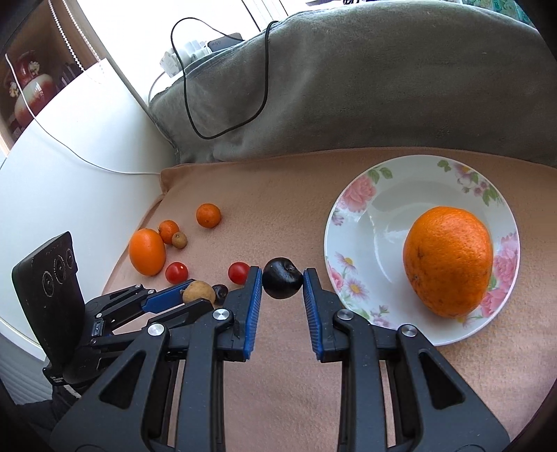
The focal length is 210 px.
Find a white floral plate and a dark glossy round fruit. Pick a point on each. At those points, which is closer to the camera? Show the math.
White floral plate: pixel (379, 216), depth ≈ 18.7 cm
Dark glossy round fruit: pixel (282, 278), depth ≈ 11.6 cm
Compare the depths: 11.6 < 18.7
Closer: dark glossy round fruit
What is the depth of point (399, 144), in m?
0.219
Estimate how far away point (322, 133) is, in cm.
24.5
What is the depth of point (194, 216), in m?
0.346
